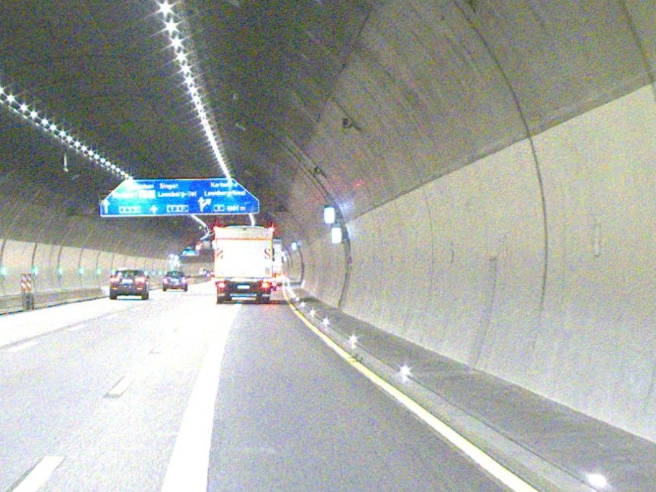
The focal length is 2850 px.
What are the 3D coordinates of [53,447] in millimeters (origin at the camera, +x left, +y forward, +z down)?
(2334, 24130, 1700)

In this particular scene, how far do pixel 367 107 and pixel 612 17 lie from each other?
3679cm

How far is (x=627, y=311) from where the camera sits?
92.6 feet

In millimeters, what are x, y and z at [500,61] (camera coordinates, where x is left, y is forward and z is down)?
(-2160, 35845, -2287)

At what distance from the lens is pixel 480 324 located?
45.7 meters

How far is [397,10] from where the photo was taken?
1657 inches

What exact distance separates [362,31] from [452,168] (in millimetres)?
3011

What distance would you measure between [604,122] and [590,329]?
9.58ft

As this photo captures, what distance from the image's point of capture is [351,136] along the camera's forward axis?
75.7 metres

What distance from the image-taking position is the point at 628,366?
27255 millimetres

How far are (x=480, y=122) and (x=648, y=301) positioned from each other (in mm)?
15585

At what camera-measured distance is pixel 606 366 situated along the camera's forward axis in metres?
28.8

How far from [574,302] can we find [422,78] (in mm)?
14426

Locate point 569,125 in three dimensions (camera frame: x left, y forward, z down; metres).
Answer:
(-2.70, 32.01, -1.35)

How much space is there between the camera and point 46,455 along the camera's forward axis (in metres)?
22.9

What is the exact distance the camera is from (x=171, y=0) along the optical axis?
68.8 metres

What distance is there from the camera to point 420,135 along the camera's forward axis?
55.5 m
